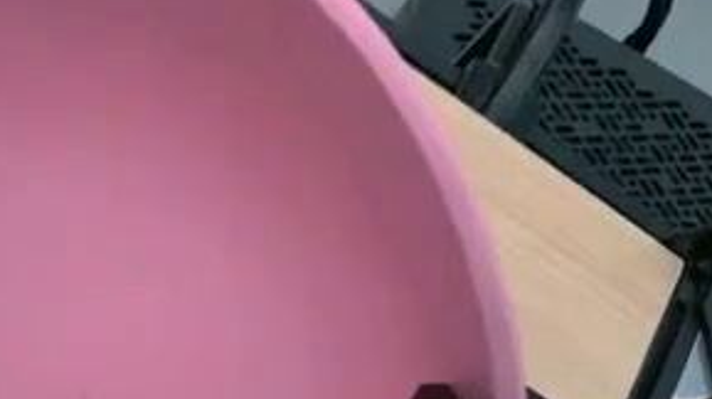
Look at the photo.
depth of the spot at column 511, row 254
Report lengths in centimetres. About 20.4 centimetres from the camera.
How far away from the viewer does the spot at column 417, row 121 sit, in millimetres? Estimated at 87 millimetres.
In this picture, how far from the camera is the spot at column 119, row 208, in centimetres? Somewhere near 13.0 centimetres.
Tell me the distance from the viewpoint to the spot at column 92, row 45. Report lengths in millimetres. I'd estimate 119 millimetres.
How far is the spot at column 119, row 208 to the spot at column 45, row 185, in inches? Around 0.5 inches, point to point.
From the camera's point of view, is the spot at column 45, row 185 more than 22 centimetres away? No.
